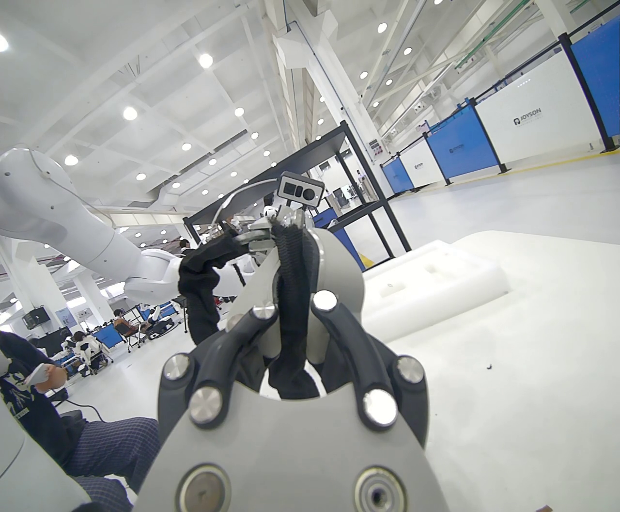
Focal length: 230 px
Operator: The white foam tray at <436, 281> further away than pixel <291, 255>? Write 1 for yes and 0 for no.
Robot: 1
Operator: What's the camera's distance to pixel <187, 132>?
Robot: About 546.2cm.
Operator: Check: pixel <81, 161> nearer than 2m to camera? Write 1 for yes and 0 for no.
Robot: 0
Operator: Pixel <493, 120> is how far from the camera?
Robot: About 266.9cm.
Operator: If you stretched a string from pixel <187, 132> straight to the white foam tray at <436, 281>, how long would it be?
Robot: About 652.7cm.
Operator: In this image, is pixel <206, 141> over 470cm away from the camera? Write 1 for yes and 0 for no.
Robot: 1
